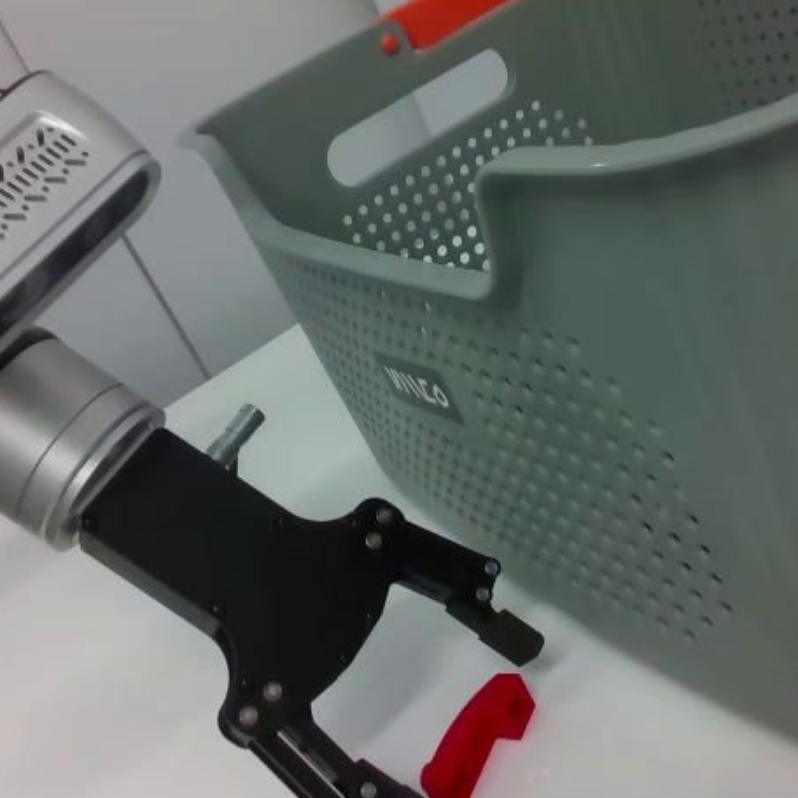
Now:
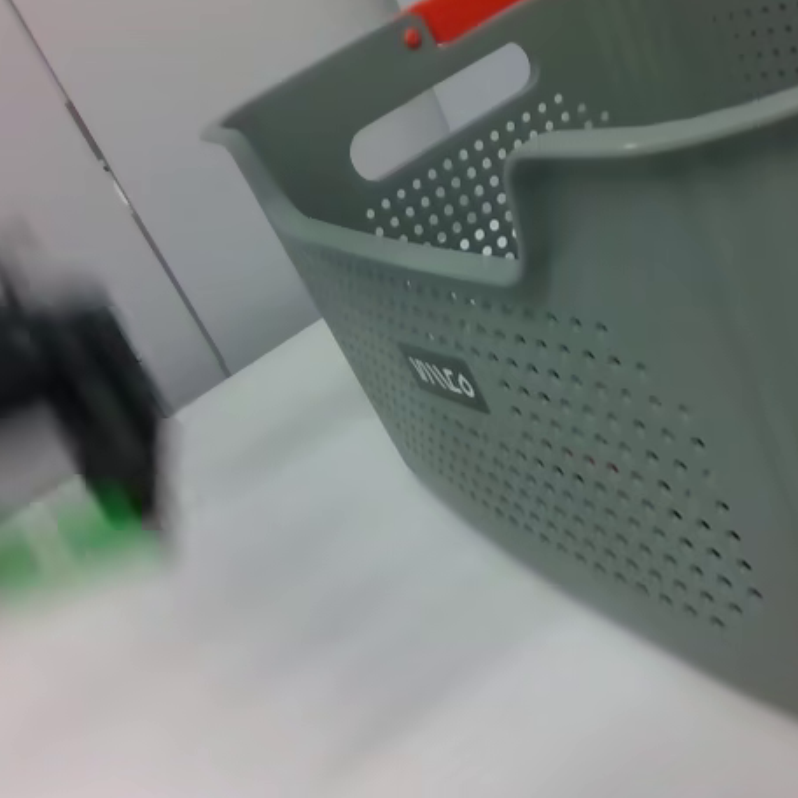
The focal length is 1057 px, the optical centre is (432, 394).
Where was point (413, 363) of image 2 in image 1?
[388, 372]
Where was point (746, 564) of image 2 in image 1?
[716, 577]
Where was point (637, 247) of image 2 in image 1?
[607, 264]
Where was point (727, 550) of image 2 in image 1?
[697, 563]
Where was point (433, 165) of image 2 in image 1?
[410, 171]
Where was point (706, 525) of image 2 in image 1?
[676, 538]
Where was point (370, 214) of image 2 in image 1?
[347, 220]
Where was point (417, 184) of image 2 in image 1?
[394, 191]
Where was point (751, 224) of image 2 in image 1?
[719, 244]
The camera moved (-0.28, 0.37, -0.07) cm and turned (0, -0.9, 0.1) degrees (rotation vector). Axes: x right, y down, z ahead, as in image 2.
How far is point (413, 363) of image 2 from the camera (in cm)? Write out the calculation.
Same point in image 1: (388, 372)
Lens distortion: small
Corrected for the turn = (388, 372) rotated by (0, 0.9, -0.1) degrees = (405, 372)
Disparity in y = 372 - 363 = 9 px, too small to triangulate
Depth by eye ≈ 39.8 cm
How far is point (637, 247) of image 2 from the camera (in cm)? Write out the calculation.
Same point in image 1: (607, 264)
Lens distortion: small
Corrected for the turn = (607, 264) rotated by (0, 0.9, -0.1) degrees = (624, 263)
Disparity in y = 263 - 247 = 16 px
Pixels from centre = 263 - 394 = -131 px
Depth = (focal length · move down - pixels from centre · move ahead) / disparity = (1057 · 0.37 - (-131) · (-0.07)) / 16 = (391.09 - 9.17) / 16 = 381.92 / 16 = 23.9 cm
